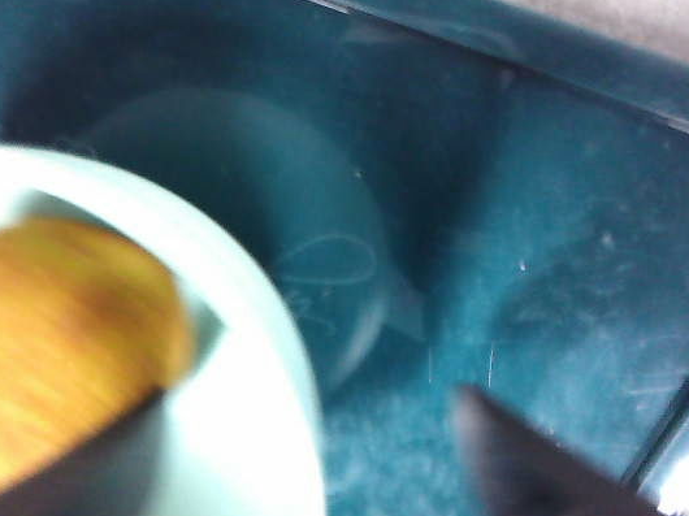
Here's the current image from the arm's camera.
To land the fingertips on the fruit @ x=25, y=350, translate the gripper 5.3 cm left, 1.9 cm up and 1.0 cm back.
